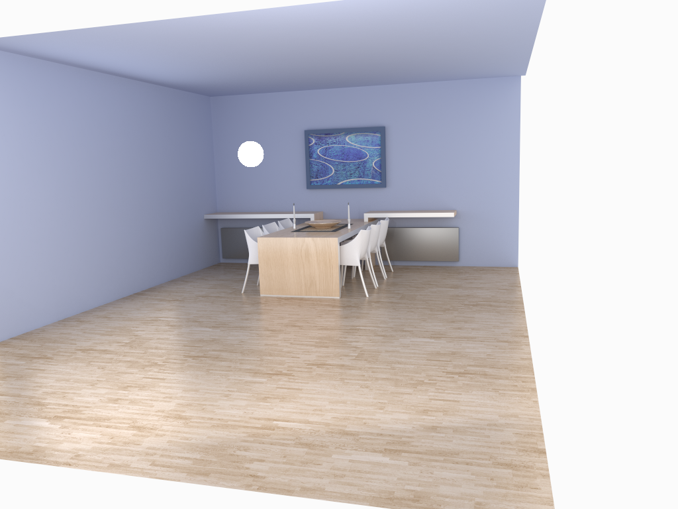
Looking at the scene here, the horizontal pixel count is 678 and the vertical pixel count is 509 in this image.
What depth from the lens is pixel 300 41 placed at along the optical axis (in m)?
5.49

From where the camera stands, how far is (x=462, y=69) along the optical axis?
7430mm

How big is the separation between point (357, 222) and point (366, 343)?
364 cm

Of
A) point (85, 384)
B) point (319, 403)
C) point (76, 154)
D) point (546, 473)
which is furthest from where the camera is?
point (76, 154)

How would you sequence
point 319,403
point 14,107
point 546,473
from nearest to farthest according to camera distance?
point 546,473, point 319,403, point 14,107

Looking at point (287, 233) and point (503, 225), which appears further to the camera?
point (503, 225)

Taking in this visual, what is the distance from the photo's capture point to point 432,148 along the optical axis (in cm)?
863

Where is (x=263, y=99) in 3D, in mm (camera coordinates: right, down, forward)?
(-1188, -2434, 9204)

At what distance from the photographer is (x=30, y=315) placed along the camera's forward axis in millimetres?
5872

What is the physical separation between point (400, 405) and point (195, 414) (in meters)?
1.31

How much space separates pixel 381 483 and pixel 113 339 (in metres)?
3.50

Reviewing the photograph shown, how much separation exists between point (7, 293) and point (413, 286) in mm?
4490

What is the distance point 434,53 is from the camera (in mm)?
6294

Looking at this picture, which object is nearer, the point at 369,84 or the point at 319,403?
the point at 319,403

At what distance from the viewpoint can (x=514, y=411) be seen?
3630 mm

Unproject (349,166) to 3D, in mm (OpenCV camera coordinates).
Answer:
(166, -1344, 8929)

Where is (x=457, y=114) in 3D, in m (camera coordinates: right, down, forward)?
(1.71, -2.01, 8.46)

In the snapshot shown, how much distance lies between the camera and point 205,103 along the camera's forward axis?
9.28 metres

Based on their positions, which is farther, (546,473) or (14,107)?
(14,107)

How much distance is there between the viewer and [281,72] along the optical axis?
7253mm

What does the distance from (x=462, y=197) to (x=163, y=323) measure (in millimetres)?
4716

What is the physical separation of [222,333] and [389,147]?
14.5ft

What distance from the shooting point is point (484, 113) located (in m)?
8.37
